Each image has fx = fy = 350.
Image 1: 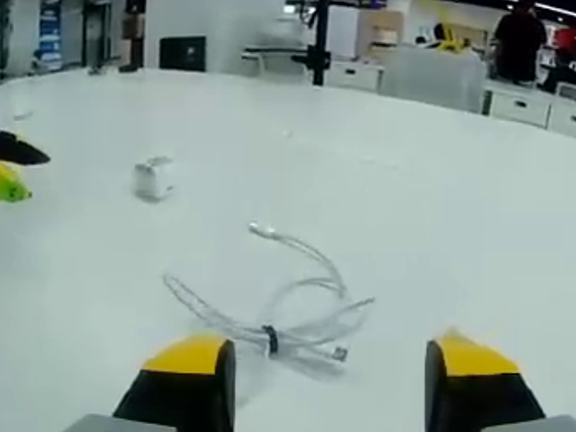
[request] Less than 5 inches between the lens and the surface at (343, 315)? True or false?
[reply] False
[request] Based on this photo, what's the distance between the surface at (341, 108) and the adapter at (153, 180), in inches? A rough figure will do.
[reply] 22 inches
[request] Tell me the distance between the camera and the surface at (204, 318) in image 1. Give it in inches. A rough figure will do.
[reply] 8 inches
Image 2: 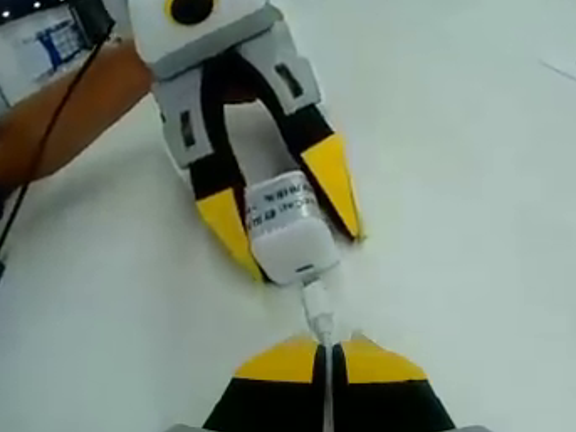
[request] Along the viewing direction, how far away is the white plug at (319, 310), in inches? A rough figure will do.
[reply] 6 inches
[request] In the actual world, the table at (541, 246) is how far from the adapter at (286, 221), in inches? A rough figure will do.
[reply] 4 inches
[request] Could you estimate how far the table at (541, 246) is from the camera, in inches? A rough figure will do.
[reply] 5 inches
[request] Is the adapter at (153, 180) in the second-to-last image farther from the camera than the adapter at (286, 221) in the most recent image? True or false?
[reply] True
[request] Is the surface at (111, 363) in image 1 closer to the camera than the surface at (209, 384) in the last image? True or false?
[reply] False
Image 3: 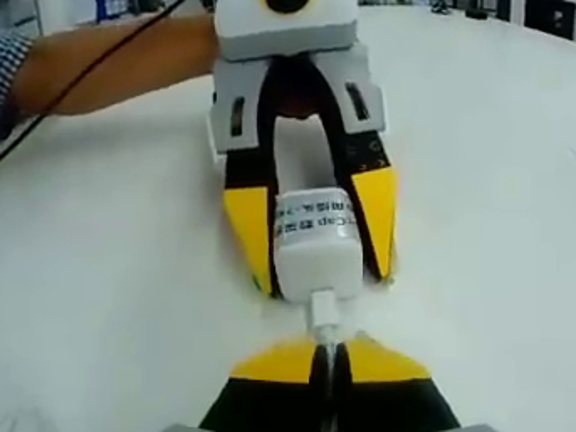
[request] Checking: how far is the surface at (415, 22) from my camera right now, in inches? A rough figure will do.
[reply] 35 inches
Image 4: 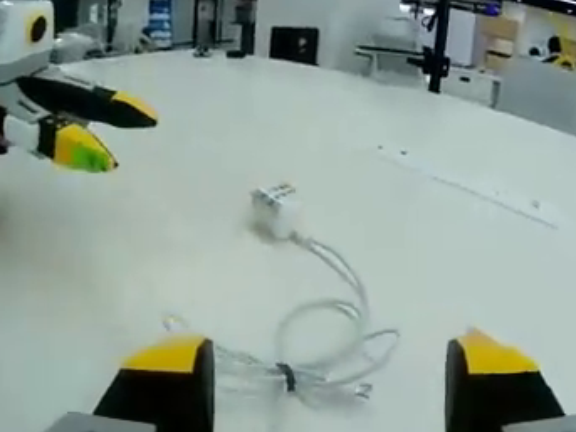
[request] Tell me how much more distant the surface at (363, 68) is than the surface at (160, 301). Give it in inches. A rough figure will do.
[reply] 100 inches
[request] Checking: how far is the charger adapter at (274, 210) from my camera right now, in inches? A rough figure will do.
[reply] 11 inches
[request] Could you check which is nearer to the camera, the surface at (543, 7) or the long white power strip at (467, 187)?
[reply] The long white power strip at (467, 187)
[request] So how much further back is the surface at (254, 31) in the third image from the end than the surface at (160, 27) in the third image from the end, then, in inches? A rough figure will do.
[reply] 1 inch
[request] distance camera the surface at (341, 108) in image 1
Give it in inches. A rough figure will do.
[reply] 31 inches
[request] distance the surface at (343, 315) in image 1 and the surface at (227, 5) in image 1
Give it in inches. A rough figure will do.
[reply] 116 inches
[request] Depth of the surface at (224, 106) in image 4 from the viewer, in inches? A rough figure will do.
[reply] 26 inches
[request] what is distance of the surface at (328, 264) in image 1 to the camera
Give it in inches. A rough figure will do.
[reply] 11 inches
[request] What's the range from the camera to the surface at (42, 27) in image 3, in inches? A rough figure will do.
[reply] 158 inches
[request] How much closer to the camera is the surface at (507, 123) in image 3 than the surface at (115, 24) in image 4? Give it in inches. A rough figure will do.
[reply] 185 inches
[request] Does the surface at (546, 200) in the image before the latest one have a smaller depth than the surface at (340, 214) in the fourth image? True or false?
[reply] True
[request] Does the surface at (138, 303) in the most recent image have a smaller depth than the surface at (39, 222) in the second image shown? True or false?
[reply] True
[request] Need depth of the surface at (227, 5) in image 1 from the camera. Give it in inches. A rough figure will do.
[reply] 99 inches
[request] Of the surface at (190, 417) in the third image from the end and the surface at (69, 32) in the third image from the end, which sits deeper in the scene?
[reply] The surface at (69, 32) in the third image from the end
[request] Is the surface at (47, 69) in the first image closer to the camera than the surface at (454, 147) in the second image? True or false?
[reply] False
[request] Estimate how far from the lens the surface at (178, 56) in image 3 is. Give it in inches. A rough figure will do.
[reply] 11 inches
